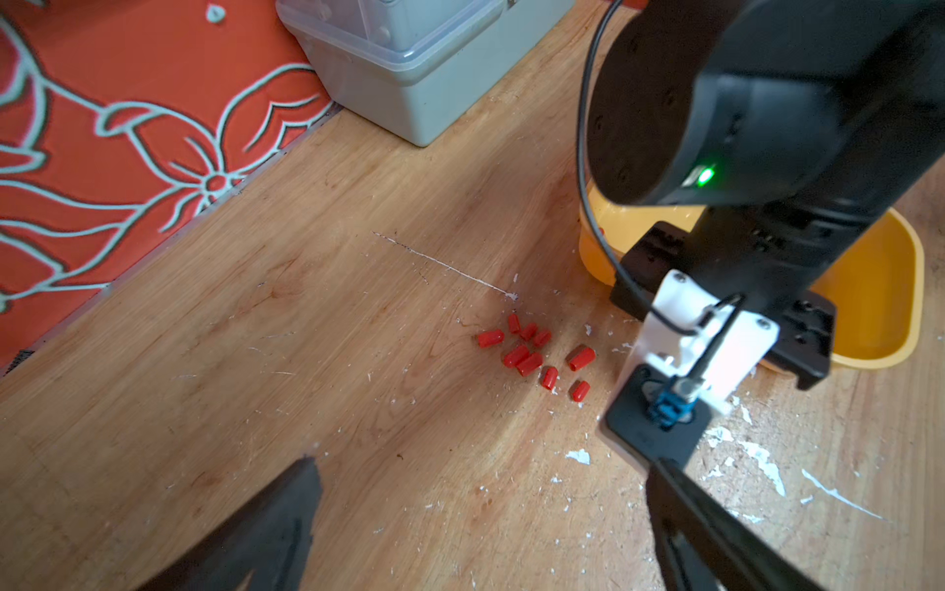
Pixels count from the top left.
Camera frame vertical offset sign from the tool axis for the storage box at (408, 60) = Up.
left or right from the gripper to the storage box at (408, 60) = Left.
